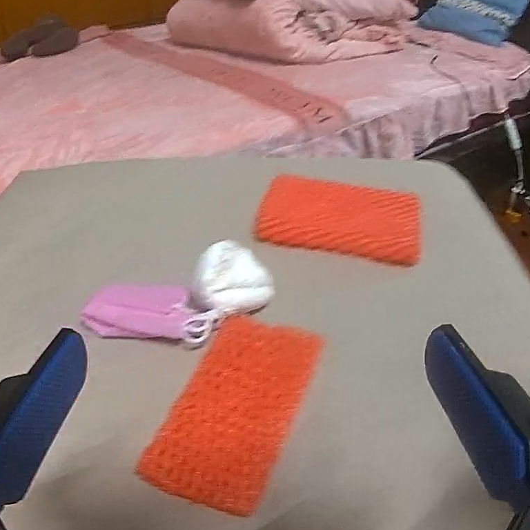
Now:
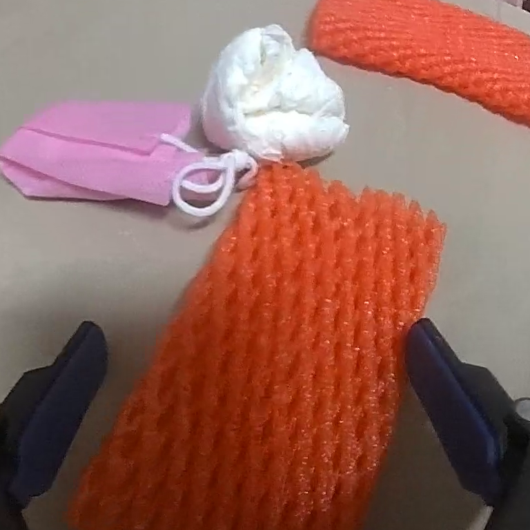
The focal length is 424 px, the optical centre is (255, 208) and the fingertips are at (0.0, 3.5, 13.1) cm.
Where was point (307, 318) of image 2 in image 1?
[244, 388]
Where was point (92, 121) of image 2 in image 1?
[135, 296]
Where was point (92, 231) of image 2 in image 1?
[140, 353]
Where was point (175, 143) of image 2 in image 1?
[181, 309]
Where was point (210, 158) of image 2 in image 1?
[199, 314]
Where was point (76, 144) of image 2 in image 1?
[128, 309]
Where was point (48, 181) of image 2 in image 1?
[114, 328]
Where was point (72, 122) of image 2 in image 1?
[124, 297]
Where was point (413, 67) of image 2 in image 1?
[319, 243]
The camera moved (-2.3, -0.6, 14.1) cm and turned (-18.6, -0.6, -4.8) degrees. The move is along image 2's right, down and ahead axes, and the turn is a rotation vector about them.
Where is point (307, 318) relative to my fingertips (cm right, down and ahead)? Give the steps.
Match in image 1: (244, 388)
Lens distortion: too large to triangulate
Depth by eye ≈ 11.0 cm
Right of the camera = (x - centre x) · depth / focal length = (307 - 255) · 11.0 / 424 = 1.3 cm
Down from the camera = (y - centre y) · depth / focal length = (318 - 208) · 11.0 / 424 = 2.9 cm
Offset = (right, down, depth) - fingertips = (1.3, 2.9, 11.0) - (0.0, 3.5, 13.1) = (1.3, -0.6, -2.1) cm
Between the fingers? maybe
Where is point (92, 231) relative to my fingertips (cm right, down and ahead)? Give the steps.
Match in image 1: (140, 353)
Lens distortion: too large to triangulate
Depth by eye ≈ 13.8 cm
Right of the camera ≈ -5.6 cm
Down from the camera ≈ 0.8 cm
Offset = (right, down, depth) - fingertips = (-5.6, 0.8, 13.8) - (0.0, 3.5, 13.1) = (-5.6, -2.7, 0.7) cm
Between the fingers? no
